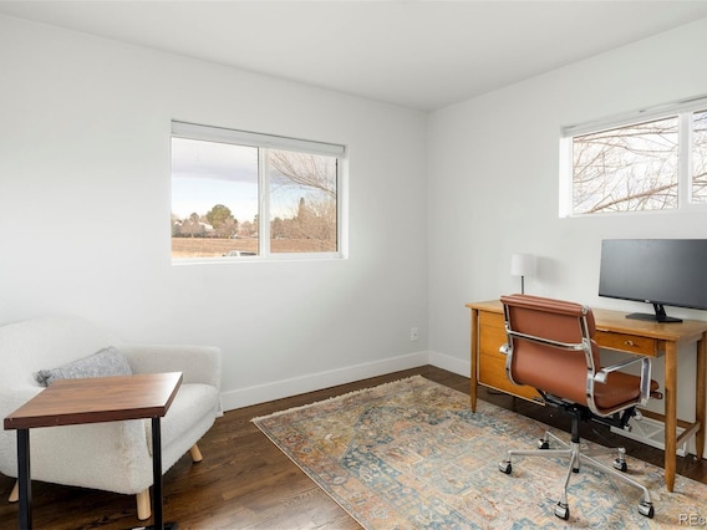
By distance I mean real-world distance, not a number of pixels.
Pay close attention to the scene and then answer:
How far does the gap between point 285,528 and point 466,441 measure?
1295 millimetres

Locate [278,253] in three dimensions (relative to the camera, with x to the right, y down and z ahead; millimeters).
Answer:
(-634, -100, 3658)

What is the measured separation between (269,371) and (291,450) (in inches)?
37.1

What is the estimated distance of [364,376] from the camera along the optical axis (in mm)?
4007

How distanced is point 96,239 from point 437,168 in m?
3.02

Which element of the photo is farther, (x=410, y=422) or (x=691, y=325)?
(x=410, y=422)

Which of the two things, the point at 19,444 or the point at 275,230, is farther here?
the point at 275,230

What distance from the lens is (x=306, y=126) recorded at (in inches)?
143

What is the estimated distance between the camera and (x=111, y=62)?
283cm

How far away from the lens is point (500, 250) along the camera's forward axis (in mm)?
3728

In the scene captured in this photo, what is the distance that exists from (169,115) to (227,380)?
196 centimetres

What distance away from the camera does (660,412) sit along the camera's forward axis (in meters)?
2.70

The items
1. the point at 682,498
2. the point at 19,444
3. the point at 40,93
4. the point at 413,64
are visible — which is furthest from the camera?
the point at 413,64

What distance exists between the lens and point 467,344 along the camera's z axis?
4040mm

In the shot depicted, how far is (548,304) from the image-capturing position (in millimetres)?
2099

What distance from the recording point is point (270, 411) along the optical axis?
3.28 m

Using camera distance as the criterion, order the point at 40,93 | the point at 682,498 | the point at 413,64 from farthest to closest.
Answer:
the point at 413,64
the point at 40,93
the point at 682,498

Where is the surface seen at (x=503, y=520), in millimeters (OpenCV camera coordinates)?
(688, 1172, 1968)

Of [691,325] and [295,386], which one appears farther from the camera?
[295,386]

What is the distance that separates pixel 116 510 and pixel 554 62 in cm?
387

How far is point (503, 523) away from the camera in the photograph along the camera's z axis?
1951 mm

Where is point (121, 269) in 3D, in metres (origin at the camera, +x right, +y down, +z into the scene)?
(-1.54, 0.03, 2.90)

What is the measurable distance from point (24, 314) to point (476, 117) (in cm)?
370
